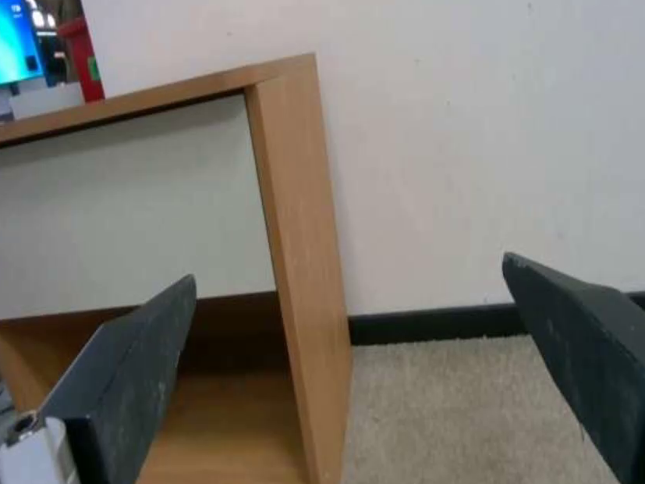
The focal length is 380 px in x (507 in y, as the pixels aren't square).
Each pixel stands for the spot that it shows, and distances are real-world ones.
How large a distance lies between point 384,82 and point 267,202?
1.209ft

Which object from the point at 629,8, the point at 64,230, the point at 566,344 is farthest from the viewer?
the point at 629,8

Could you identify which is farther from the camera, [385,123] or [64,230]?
[385,123]

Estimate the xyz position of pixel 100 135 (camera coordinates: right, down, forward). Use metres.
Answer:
(-0.222, -0.080, 0.376)

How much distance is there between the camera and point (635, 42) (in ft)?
1.969

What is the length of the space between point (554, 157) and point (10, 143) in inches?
30.69

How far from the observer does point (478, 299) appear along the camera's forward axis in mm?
760

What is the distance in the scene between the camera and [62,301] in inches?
17.78

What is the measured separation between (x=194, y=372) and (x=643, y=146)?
85.0cm

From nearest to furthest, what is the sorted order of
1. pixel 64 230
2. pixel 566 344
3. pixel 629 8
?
pixel 566 344 → pixel 64 230 → pixel 629 8

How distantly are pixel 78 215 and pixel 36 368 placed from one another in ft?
0.725

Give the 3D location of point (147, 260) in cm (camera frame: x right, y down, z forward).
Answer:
(-19.4, 1.5, 42.0)

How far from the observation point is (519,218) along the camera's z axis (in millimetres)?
702

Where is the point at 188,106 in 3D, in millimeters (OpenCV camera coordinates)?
(-127, -96, 357)

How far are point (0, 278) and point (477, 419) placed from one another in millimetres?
685

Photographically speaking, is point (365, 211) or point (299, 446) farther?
point (365, 211)

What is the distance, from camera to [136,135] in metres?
0.372

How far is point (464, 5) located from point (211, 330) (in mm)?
670

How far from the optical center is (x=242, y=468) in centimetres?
52.7

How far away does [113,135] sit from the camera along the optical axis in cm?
37.5

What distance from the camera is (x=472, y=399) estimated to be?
647 millimetres

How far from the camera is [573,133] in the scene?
2.131 ft
